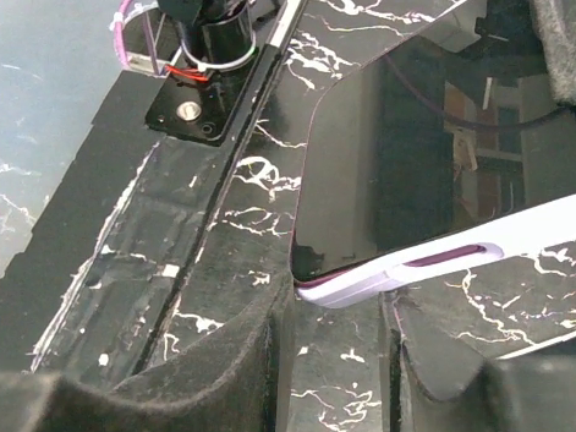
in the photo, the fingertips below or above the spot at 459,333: Above
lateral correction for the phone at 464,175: Right
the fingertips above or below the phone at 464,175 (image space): Below
